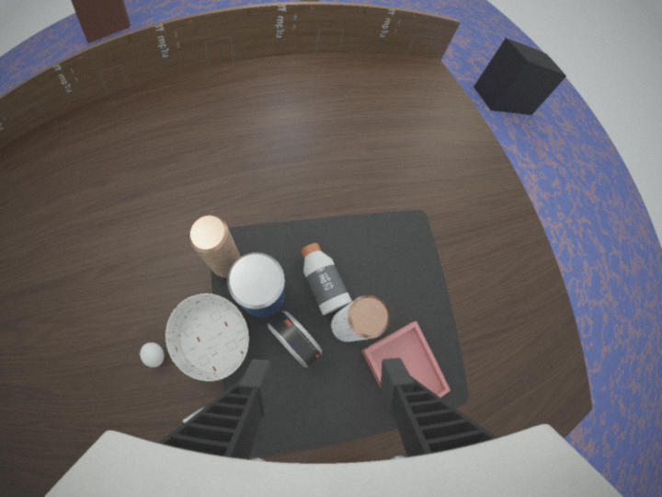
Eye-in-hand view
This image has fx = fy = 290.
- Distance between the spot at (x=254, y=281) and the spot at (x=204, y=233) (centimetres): 8.8
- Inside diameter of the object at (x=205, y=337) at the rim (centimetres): 12.7
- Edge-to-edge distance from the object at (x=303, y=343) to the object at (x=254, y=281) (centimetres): 0.9
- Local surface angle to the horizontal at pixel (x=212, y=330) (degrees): 0
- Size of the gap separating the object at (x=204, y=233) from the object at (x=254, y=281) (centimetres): 1.8
